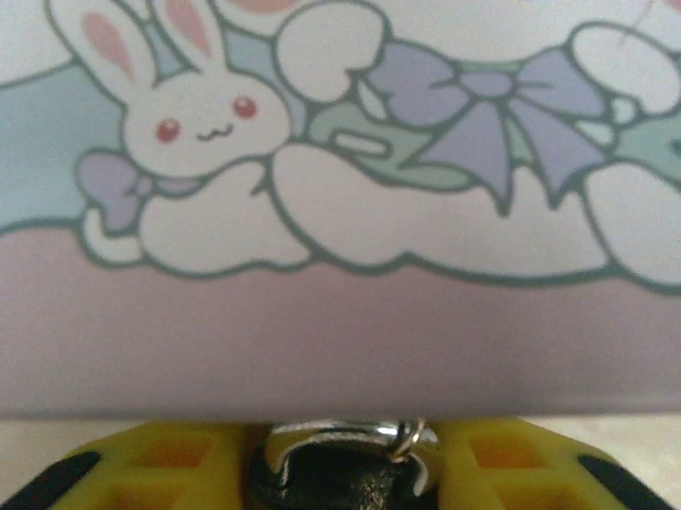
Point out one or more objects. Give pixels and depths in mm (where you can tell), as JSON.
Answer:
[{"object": "padlock", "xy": [351, 473], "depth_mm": 104}, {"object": "thin silver shackle", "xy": [341, 435]}]

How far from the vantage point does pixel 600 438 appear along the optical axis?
3.76 inches

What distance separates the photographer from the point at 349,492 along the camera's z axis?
10.3 cm

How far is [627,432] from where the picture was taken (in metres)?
0.096

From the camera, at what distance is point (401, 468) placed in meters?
0.104

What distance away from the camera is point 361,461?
0.341 ft

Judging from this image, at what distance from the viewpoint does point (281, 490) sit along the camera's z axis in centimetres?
10.4
